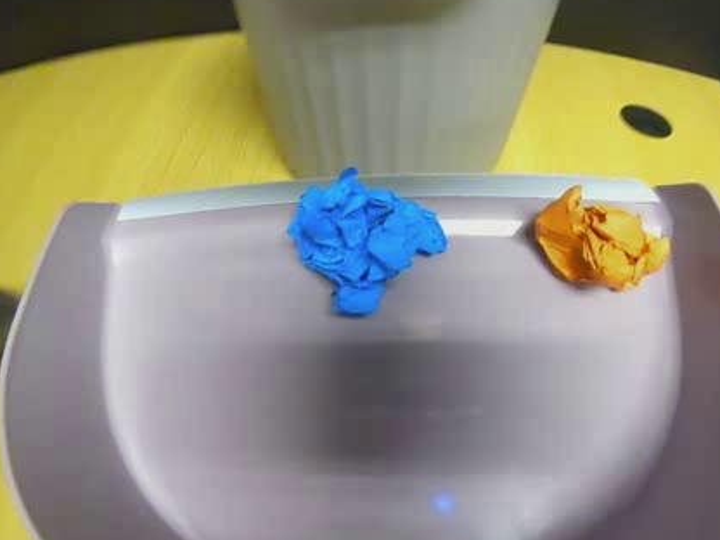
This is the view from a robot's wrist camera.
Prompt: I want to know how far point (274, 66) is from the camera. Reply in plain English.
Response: 231 millimetres or so.

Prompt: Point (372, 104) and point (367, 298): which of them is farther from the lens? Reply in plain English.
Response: Point (372, 104) is more distant.

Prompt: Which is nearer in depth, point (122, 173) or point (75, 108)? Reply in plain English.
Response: That's point (122, 173).

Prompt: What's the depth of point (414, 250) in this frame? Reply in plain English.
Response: 165 millimetres from the camera.

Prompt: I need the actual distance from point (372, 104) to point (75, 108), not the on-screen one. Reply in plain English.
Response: I'd say 289 millimetres.

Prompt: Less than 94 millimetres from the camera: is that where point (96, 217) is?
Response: No

